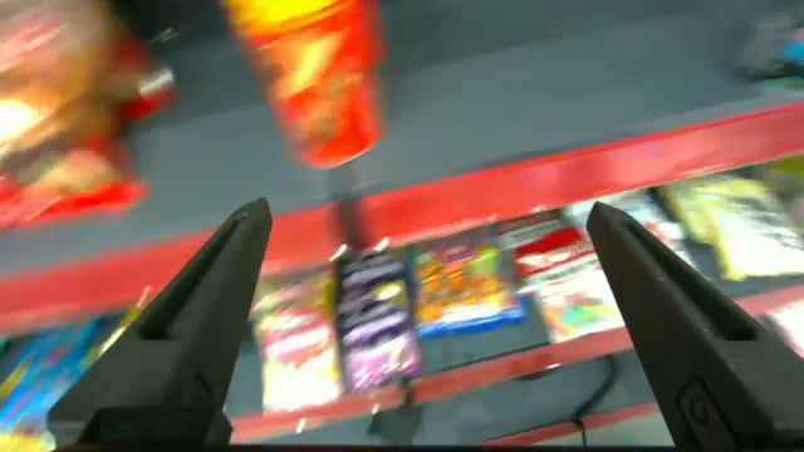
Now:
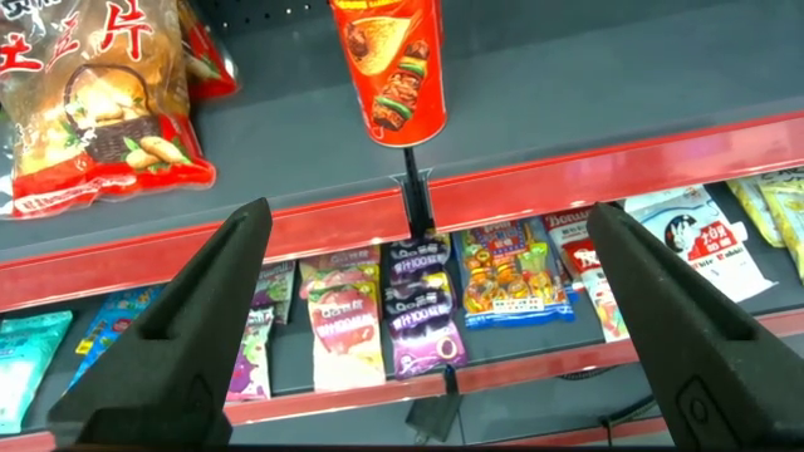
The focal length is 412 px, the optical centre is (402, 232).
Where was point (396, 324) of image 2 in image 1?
[351, 336]
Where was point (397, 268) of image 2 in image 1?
[349, 280]
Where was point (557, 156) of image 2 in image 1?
[479, 170]
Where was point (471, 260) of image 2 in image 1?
[422, 269]
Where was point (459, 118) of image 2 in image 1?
[389, 136]
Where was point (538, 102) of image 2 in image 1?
[463, 118]
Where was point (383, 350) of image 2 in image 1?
[340, 364]
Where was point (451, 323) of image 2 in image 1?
[405, 333]
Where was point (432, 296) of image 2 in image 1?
[384, 307]
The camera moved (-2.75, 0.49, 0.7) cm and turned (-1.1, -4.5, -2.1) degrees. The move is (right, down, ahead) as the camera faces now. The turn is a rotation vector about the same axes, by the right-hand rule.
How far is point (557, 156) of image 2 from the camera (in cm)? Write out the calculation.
In image 1: (479, 170)
Lens distortion: small
With the camera's turn undone = (479, 170) rotated by (1.1, 4.5, 2.1) degrees = (516, 164)
Disparity in x = 516 − 557 = -41 px
Pixels from centre = 516 − 402 = 114 px
Depth = (focal length × move right − pixels from centre × move ahead) ÷ disparity = (412 × (-2.75) − 114 × 0.7) ÷ (-41) = (-1133 − 79.8) ÷ (-41) = -1212.8 ÷ (-41) = 29.6 cm
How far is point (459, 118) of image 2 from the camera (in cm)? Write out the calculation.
In image 1: (389, 136)
Lens distortion: small
With the camera's turn undone = (389, 136) rotated by (1.1, 4.5, 2.1) degrees = (425, 128)
Disparity in x = 425 − 459 = -34 px
Pixels from centre = 425 − 402 = 23 px
Depth = (focal length × move right − pixels from centre × move ahead) ÷ disparity = (412 × (-2.75) − 23 × 0.7) ÷ (-34) = (-1133 − 16.1) ÷ (-34) = -1149.1 ÷ (-34) = 33.8 cm
